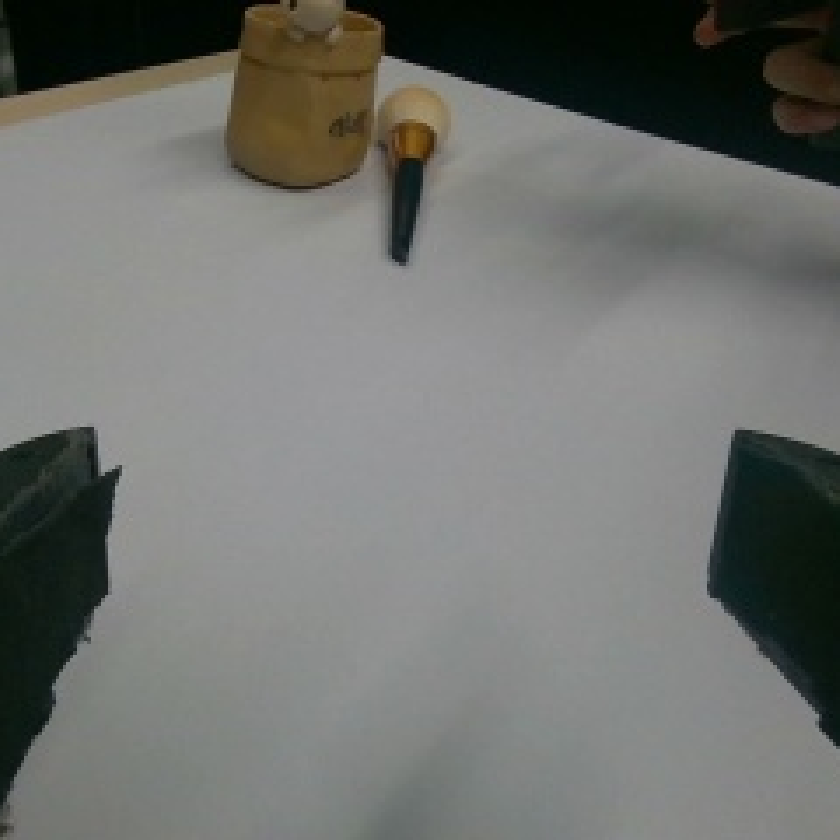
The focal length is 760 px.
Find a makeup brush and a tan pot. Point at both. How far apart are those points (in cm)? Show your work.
Makeup brush: at (411, 120), depth ≈ 43.6 cm
Tan pot: at (299, 131), depth ≈ 38.9 cm
Offset in the image plane ≈ 6.6 cm
Depth offset = 43.6 − 38.9 = 4.7 cm
Distance = √(offset in the image plane² + depth offset²) = √(6.6² + 4.7²) = 8.1 cm
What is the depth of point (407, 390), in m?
0.285
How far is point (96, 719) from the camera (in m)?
0.173
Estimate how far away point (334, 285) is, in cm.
33.6
